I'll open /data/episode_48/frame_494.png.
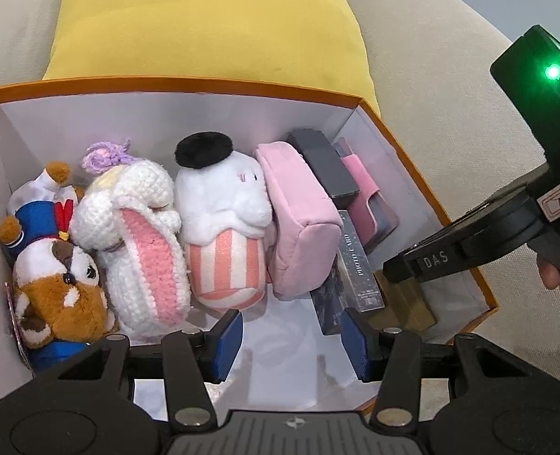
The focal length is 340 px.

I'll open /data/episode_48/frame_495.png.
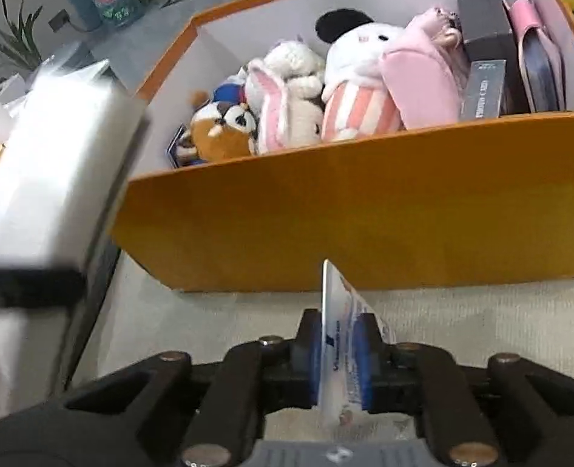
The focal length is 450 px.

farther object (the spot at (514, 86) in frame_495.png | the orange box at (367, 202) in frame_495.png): the spot at (514, 86) in frame_495.png
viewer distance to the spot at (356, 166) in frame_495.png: 201 mm
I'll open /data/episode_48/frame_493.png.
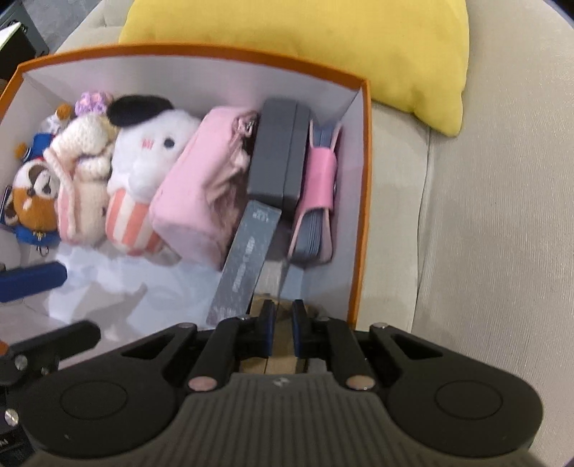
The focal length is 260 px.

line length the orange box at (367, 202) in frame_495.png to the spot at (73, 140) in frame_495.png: 143 mm
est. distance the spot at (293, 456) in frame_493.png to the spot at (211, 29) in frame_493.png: 257 mm
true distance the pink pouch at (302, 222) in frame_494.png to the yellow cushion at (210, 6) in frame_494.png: 252 mm
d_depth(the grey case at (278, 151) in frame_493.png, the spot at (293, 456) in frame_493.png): 133 mm
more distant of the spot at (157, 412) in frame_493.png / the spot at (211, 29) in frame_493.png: the spot at (211, 29) in frame_493.png
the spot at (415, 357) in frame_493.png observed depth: 69 mm
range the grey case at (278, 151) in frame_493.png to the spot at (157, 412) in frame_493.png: 158 mm
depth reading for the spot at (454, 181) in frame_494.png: 397 mm
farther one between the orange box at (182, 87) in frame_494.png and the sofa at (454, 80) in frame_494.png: the sofa
